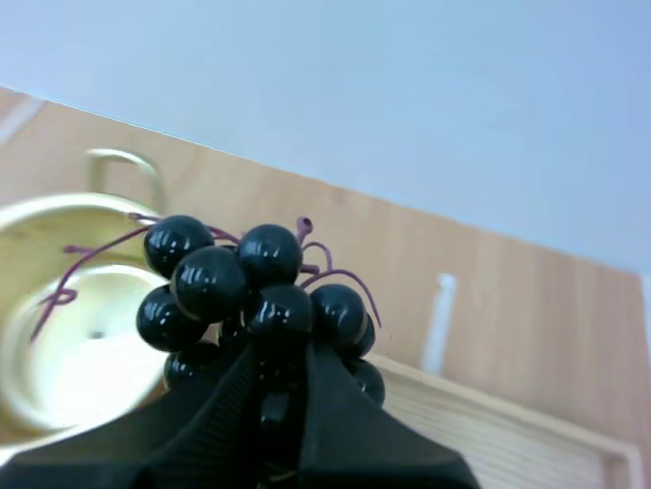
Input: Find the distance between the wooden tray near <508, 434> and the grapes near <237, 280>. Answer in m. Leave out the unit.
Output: 0.229
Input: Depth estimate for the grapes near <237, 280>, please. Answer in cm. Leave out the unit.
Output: 11.1
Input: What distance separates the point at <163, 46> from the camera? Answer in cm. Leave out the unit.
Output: 29.6
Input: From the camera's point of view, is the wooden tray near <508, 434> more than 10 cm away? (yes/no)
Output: yes
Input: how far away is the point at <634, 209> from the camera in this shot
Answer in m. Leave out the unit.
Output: 0.278
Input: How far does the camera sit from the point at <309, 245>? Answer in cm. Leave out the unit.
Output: 32.8
